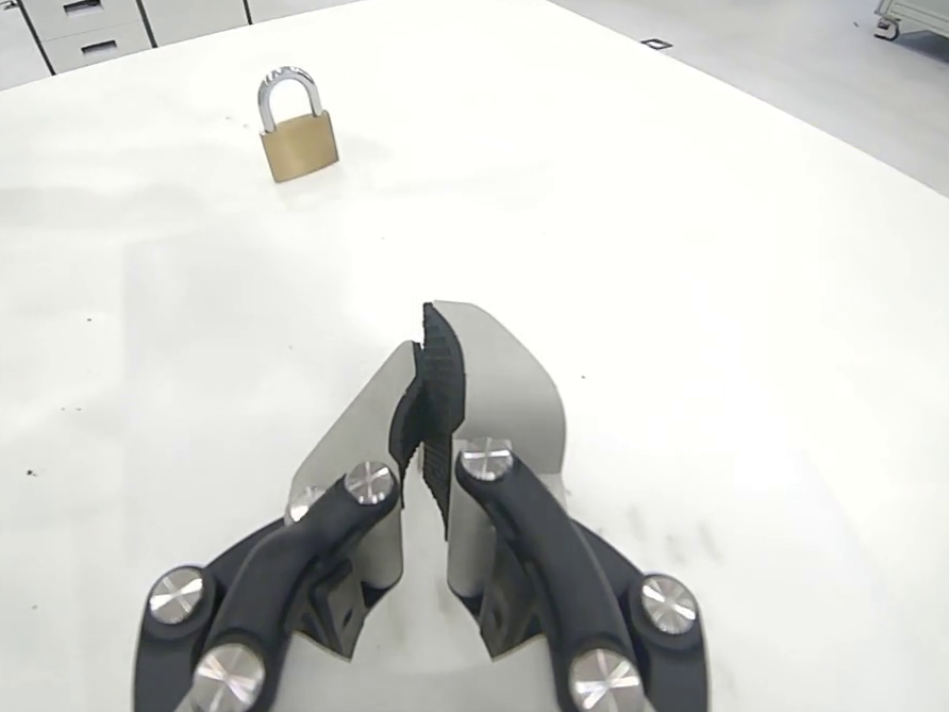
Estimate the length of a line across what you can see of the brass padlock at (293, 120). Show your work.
Physical size ≈ 4.0 cm
Edges: (263, 131), (324, 110)
Apparent size = √((324 - 263)² + (131 - 110)²) = 65 px
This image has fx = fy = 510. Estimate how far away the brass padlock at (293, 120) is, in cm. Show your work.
Depth = focal length × physical size / apparent size = 510 × 4.0 / 65 = 31.4 cm
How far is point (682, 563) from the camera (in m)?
0.149
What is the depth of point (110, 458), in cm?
19.4
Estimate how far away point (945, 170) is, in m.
1.470
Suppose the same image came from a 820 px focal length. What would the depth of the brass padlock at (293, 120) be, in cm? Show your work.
Depth = focal length × physical size / apparent size = 820 × 4.0 / 65 = 50.5 cm
